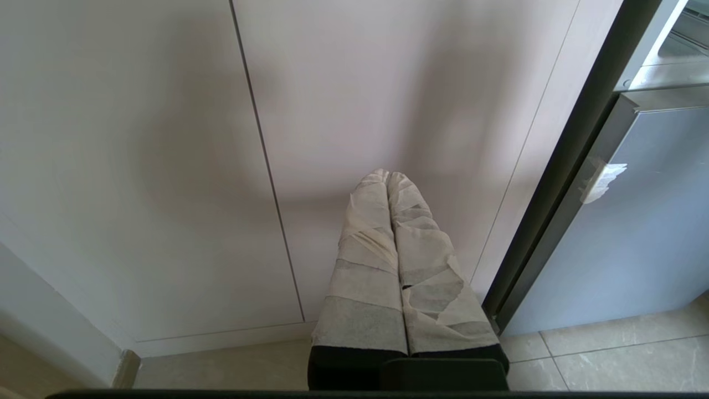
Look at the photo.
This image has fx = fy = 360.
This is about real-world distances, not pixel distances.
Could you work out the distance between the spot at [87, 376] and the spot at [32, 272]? ~27.6 cm
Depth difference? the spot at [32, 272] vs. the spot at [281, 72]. ~17.7 cm
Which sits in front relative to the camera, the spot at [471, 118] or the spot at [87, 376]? the spot at [471, 118]
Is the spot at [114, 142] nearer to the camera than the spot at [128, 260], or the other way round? the spot at [114, 142]
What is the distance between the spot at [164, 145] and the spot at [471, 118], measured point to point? ~48.4 cm
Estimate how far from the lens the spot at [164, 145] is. ~54.2 cm
